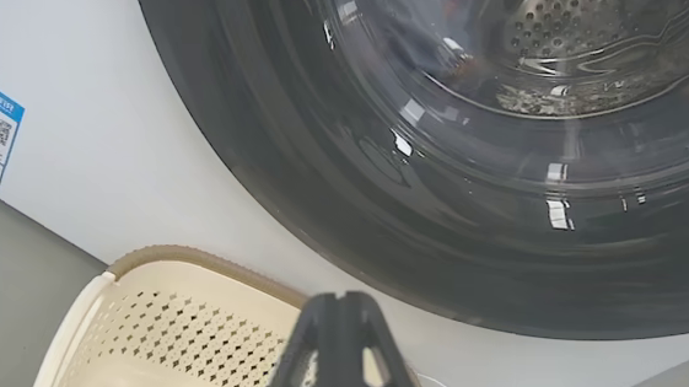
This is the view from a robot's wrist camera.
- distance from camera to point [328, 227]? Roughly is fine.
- approx. 0.38m
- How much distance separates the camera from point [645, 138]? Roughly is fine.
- approx. 0.36m
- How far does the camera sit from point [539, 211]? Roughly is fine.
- approx. 0.37m
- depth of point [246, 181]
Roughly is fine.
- approx. 0.38m
